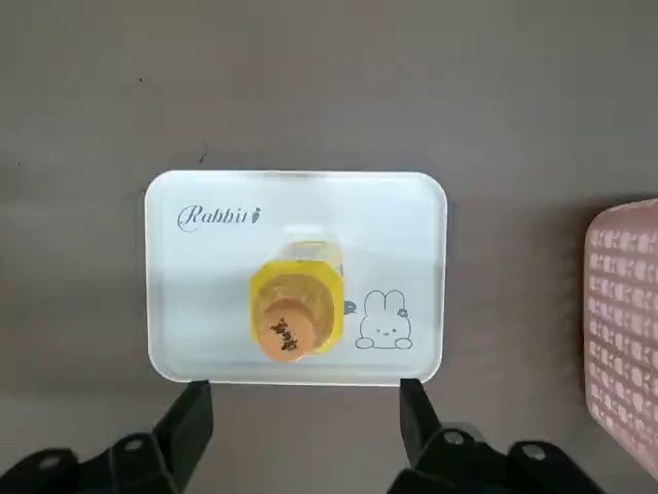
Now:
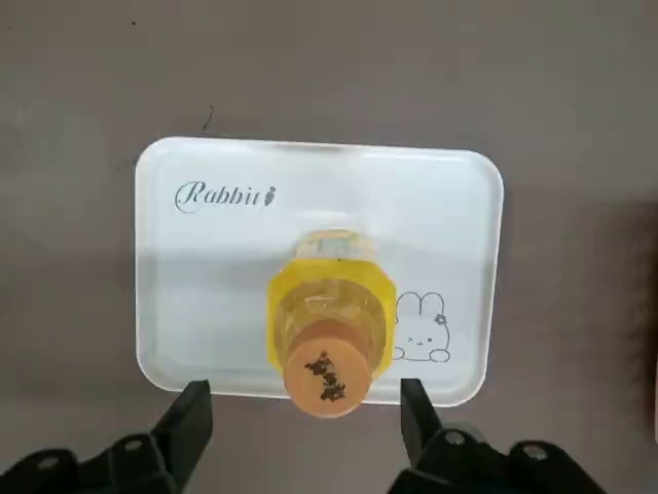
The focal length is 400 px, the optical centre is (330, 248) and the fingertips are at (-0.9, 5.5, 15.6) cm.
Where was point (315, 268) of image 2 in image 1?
[281, 267]
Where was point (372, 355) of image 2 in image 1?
[321, 326]
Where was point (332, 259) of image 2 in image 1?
[295, 260]
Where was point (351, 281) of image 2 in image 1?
[308, 276]
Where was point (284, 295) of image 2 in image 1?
[259, 289]
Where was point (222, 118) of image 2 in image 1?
[215, 152]
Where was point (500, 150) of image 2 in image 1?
[445, 170]
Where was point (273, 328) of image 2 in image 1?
[253, 313]
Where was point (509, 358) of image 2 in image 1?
[461, 344]
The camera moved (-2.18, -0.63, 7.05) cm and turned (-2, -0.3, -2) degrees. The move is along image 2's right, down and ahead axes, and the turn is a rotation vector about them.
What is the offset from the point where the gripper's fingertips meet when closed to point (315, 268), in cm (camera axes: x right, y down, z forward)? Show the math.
Same point in image 1: (281, 267)
Lens distortion: small
With the camera's turn undone = (281, 267) rotated by (2, 0.3, 2) degrees = (283, 251)
Parallax in x = 283 - 315 = -32 px
Pixels from centre = 283 - 330 = -47 px
Depth = (focal length * move right - pixels from centre * move ahead) / parallax = (400 * (-2.18) - (-47) * 7.05) / (-32) = (-872 - (-331.35)) / (-32) = -540.65 / (-32) = 16.9 cm
Right of the camera = (x - centre x) * depth / focal length = (315 - 330) * 16.9 / 400 = -0.6 cm
Down from the camera = (y - centre y) * depth / focal length = (268 - 248) * 16.9 / 400 = 0.8 cm
From the fingertips = (right, down, depth) - fingertips = (-0.6, 0.8, 16.9) - (-0.9, 5.5, 15.6) = (0.3, -4.7, 1.3) cm
Between the fingers? no
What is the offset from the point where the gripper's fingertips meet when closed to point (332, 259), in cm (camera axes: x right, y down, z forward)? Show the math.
Same point in image 1: (295, 260)
Lens distortion: small
With the camera's turn undone = (295, 260) rotated by (2, 0.3, 2) degrees = (297, 245)
Parallax in x = 297 - 332 = -35 px
Pixels from centre = 297 - 330 = -33 px
Depth = (focal length * move right - pixels from centre * move ahead) / parallax = (400 * (-2.18) - (-33) * 7.05) / (-35) = (-872 - (-232.65)) / (-35) = -639.35 / (-35) = 18.3 cm
Right of the camera = (x - centre x) * depth / focal length = (332 - 330) * 18.3 / 400 = 0.1 cm
Down from the camera = (y - centre y) * depth / focal length = (259 - 248) * 18.3 / 400 = 0.5 cm
From the fingertips = (right, down, depth) - fingertips = (0.1, 0.5, 18.3) - (-0.9, 5.5, 15.6) = (1.0, -5.0, 2.7) cm
Between the fingers? no
